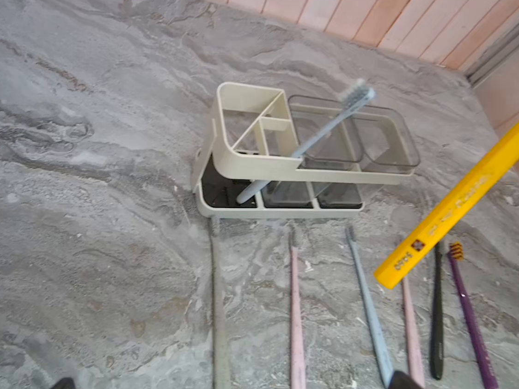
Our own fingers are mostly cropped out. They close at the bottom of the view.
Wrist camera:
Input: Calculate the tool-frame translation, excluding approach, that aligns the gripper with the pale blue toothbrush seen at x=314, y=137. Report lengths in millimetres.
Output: right by 69 millimetres, up by 21 millimetres
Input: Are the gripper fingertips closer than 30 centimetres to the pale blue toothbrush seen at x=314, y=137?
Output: yes
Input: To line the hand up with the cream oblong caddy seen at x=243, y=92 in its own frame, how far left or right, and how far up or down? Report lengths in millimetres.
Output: right by 11 millimetres, up by 48 millimetres
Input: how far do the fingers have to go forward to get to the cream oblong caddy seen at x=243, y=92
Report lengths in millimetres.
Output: about 247 millimetres
